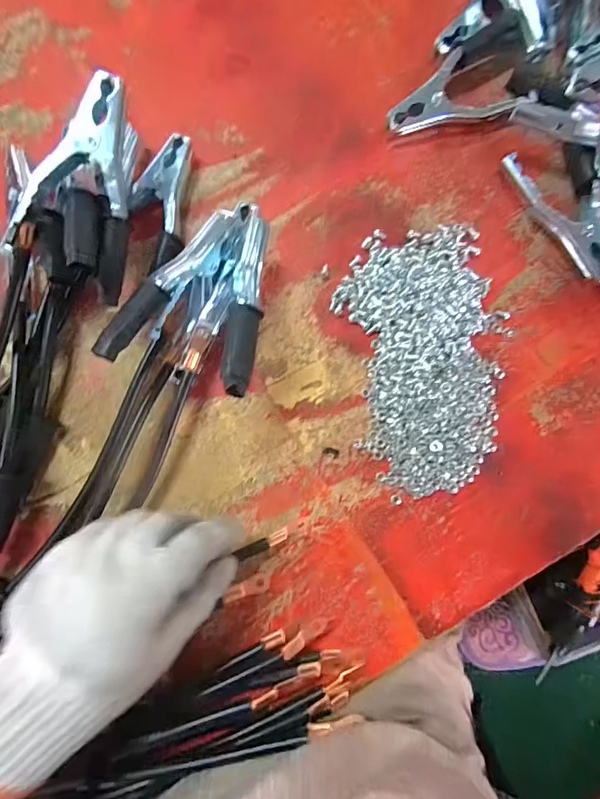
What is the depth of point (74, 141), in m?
0.264
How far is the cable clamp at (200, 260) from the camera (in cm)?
30.9
